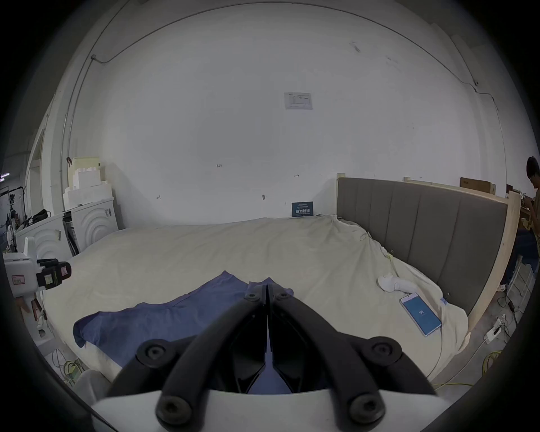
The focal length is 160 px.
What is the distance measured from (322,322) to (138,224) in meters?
1.876

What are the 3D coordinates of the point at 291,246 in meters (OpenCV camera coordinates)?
(0.098, 0.140, 0.734)

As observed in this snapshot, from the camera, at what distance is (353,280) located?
0.439m

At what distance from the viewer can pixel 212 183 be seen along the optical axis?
4.045 ft

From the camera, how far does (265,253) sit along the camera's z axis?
27.32 inches

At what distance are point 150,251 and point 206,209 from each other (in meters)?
0.640

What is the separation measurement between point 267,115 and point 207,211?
0.928m

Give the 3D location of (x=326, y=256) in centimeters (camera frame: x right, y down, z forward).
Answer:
(22.6, 16.0, 60.9)

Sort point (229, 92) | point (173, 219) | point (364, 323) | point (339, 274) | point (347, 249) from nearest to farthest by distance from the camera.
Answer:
point (364, 323)
point (339, 274)
point (347, 249)
point (229, 92)
point (173, 219)

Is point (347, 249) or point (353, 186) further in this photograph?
point (353, 186)

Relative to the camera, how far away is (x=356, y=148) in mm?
1165

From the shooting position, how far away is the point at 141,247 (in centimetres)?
75.0

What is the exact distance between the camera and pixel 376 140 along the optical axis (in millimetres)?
1141

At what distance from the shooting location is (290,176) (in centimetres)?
123.0

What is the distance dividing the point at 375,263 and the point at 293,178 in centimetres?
90.2

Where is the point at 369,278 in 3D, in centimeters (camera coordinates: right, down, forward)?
(32.4, 20.2, 43.0)

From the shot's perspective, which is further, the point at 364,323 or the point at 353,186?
the point at 353,186

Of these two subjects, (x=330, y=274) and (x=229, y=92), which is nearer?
(x=330, y=274)

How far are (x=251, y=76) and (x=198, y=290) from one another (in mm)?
1524

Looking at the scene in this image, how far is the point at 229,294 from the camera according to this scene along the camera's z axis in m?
0.440

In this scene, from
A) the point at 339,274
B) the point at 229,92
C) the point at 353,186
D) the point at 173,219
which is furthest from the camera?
the point at 173,219

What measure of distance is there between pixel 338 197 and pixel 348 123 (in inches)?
26.36

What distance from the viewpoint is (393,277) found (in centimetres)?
37.0
